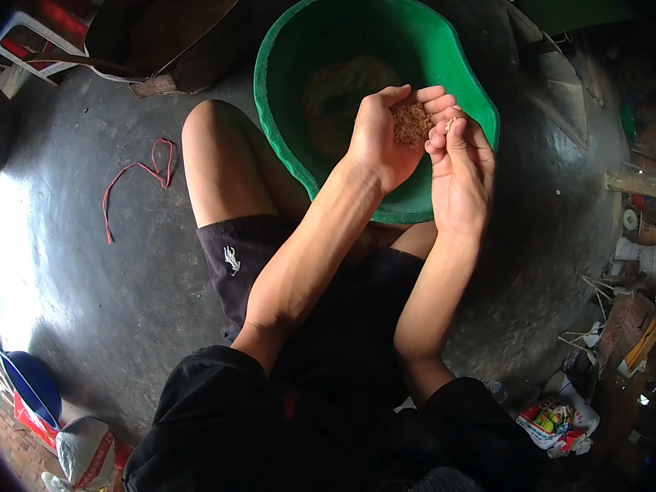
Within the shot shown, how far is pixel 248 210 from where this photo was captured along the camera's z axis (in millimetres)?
354

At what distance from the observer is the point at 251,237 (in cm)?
35.6

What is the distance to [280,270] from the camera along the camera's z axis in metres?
0.279

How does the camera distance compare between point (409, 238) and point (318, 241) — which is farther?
point (409, 238)

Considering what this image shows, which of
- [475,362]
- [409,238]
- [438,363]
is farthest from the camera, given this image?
[475,362]

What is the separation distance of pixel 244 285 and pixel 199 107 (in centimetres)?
28.6

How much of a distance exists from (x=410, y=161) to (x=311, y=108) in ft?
1.059

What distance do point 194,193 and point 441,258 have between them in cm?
35.5

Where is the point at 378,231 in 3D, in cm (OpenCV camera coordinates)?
(9.9, -2.8, 49.1)

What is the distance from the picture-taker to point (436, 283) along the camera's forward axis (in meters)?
0.278

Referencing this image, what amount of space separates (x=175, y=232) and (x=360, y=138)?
1.578ft

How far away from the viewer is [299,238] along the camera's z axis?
271mm

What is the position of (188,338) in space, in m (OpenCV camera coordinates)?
(-0.374, 0.249, 0.569)

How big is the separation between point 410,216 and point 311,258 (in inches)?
7.90

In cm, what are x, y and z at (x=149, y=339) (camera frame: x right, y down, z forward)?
(-50.4, 26.6, 54.5)

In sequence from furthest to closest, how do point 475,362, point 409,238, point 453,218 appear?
point 475,362 → point 409,238 → point 453,218

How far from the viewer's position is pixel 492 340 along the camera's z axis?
2.625 feet

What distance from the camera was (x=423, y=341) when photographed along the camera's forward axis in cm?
31.7

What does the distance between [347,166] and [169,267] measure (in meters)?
0.510

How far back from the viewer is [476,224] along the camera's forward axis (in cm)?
21.2

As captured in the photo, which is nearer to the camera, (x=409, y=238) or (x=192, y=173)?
(x=192, y=173)

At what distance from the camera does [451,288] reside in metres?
0.271
